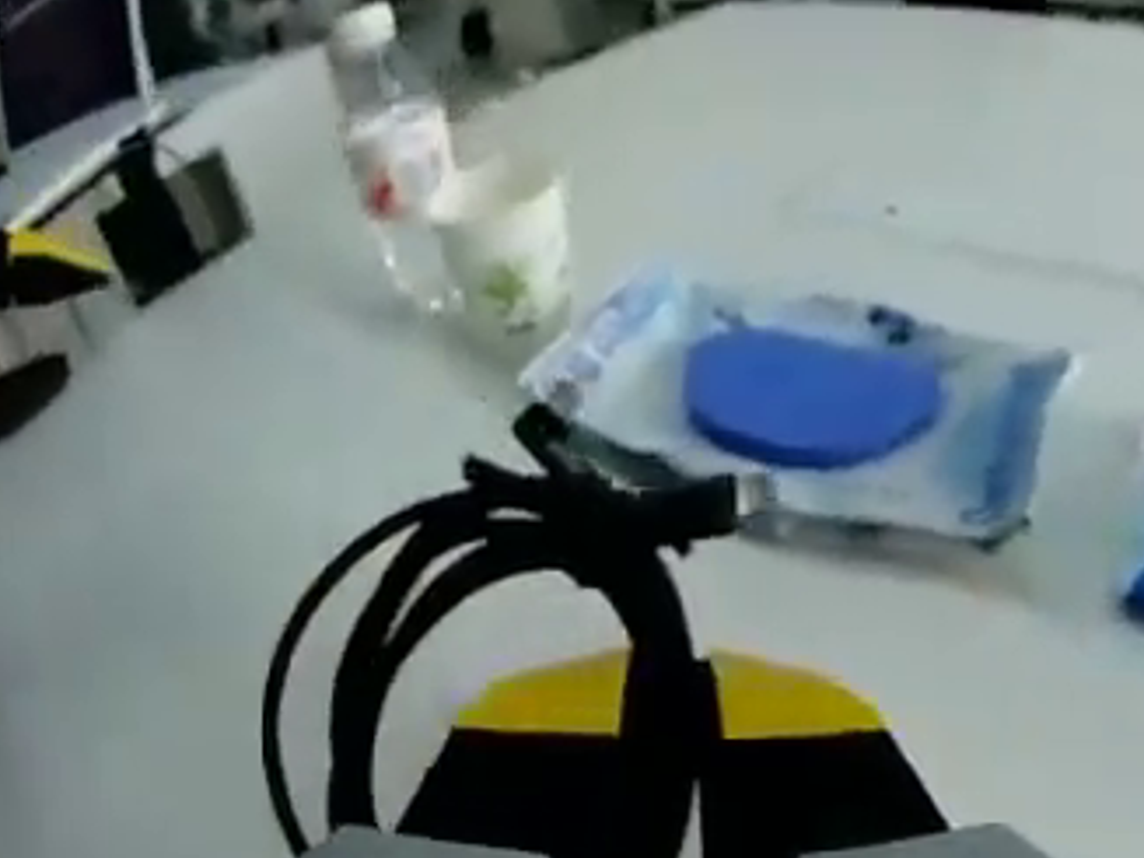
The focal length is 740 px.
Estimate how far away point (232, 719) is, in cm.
20.6
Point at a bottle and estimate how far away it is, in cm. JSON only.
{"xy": [393, 110], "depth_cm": 35.7}
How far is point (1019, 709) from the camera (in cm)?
17.3
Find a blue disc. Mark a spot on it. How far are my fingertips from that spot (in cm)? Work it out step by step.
Where the fingertips would meet: pixel (730, 637), depth ≈ 12.8 cm
Blue disc: pixel (788, 400), depth ≈ 28.3 cm
Forward = object depth − fingertip depth = 28.3 − 12.8 = 15.5 cm
Right of the fingertips ≈ 3.5 cm
Down from the fingertips ≈ -2.9 cm
Distance = √(forward² + right² + down²) = √(15.5² + 3.5² + (-2.9)²) = 16.2 cm
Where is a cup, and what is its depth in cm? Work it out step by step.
Pixel: (488, 257)
Edges: (440, 252), (566, 245)
Apparent span = √((566 − 440)² + (252 − 245)²) = 126 px
Actual span ≈ 5.9 cm
Distance = focal length × actual span / apparent span = 740 × 5.9 / 126 = 34.7 cm
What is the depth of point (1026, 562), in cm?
21.4
